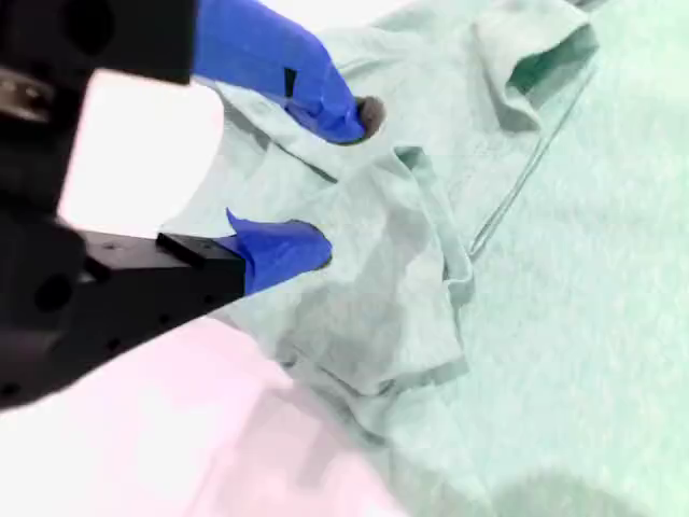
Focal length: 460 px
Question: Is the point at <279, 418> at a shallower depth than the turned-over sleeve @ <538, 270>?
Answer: Nope

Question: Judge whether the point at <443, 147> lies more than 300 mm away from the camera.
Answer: Nope

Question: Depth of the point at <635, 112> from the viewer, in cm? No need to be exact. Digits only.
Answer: 16

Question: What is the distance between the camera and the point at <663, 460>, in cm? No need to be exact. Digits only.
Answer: 13

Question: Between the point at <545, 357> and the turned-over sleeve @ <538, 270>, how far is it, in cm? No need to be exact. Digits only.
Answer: 3

